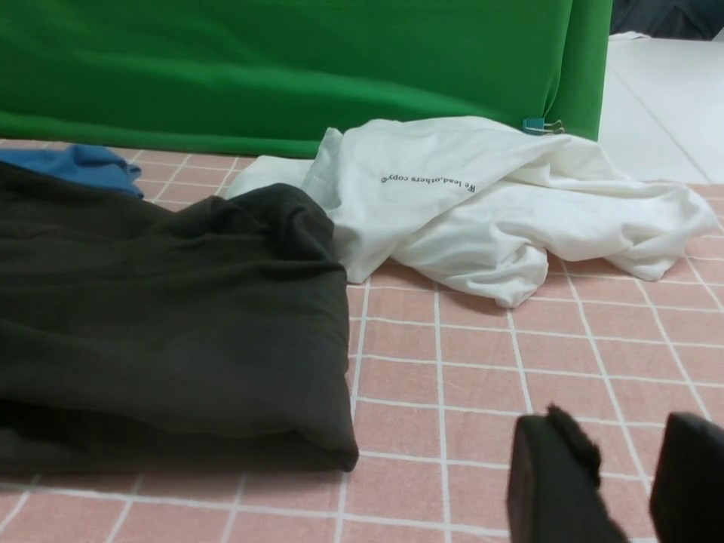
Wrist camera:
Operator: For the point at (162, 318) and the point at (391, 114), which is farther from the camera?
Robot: The point at (391, 114)
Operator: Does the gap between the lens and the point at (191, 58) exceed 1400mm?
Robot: No
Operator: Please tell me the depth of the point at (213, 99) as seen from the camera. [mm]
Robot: Roughly 669mm
